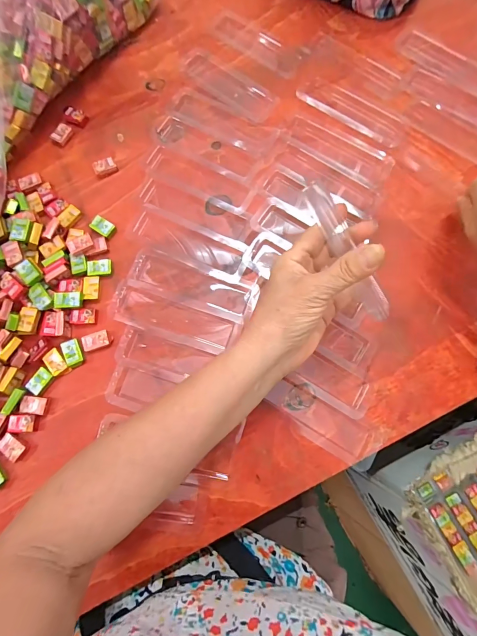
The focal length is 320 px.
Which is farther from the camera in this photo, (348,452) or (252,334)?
(348,452)

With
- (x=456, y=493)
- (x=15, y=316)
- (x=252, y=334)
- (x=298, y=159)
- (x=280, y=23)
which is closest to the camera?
(x=252, y=334)

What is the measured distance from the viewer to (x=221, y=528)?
300 millimetres

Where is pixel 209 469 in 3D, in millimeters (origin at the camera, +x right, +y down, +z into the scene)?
(-27, 144, 305)

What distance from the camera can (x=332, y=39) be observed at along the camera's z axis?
419 millimetres

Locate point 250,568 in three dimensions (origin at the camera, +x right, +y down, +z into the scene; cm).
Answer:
(1.2, 26.1, 33.5)

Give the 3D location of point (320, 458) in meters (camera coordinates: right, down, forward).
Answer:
(0.079, 0.135, 0.310)

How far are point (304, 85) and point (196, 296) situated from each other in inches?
11.68

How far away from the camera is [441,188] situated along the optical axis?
0.371 meters

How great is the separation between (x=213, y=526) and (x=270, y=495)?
0.060 metres

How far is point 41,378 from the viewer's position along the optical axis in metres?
0.324

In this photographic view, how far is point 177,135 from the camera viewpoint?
1.283ft

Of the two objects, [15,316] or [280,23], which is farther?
[280,23]

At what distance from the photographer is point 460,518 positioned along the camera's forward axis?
1.861 ft

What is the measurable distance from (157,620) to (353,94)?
55.9 cm

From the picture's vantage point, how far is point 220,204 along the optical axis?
37.0 cm

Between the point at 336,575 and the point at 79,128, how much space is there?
0.620 meters

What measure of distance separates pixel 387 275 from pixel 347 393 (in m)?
0.134

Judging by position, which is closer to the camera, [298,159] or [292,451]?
[292,451]

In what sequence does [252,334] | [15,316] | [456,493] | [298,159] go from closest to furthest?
[252,334], [15,316], [298,159], [456,493]

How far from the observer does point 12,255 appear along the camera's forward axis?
33.5 centimetres

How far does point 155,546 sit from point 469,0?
2.441 ft

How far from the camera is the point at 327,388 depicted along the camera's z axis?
1.067ft
